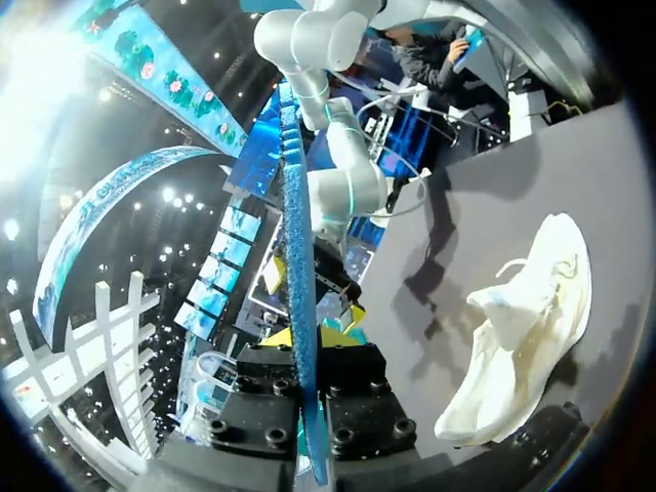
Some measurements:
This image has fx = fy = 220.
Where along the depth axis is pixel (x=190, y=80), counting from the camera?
109 inches
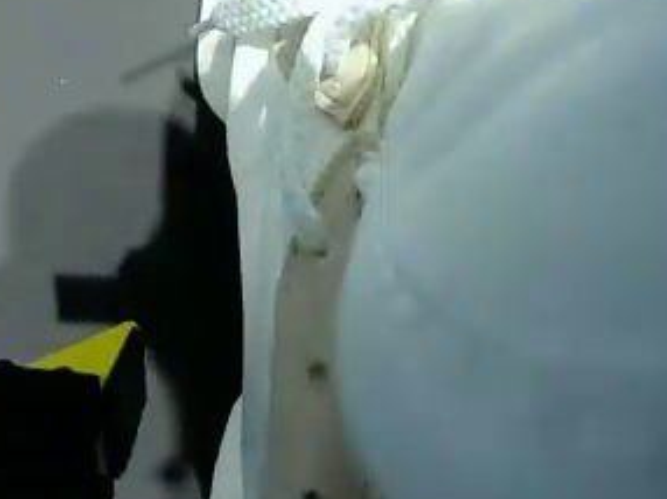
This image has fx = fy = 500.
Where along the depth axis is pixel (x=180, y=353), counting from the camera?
6 inches
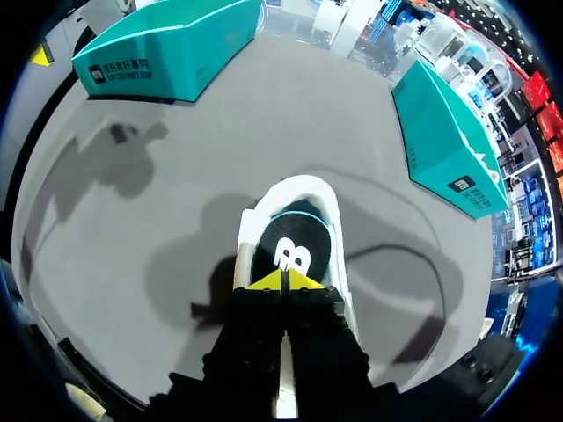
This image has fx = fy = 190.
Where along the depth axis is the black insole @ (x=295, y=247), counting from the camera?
5 inches
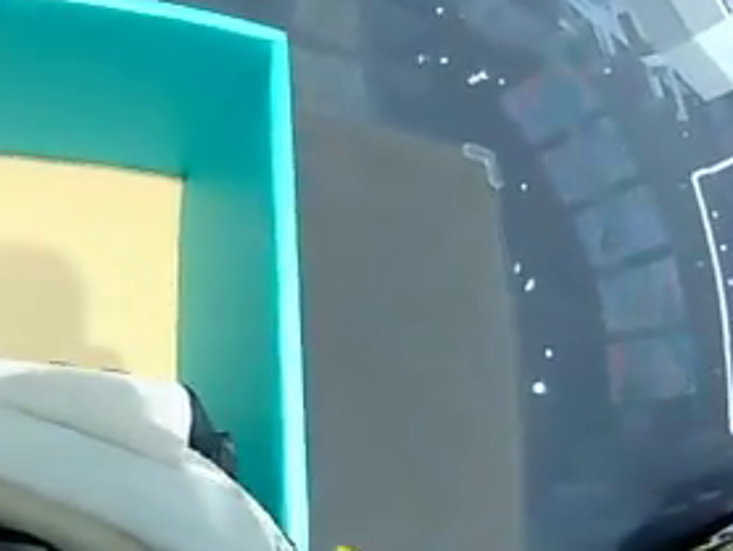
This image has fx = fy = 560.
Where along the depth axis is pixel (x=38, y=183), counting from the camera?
11 inches
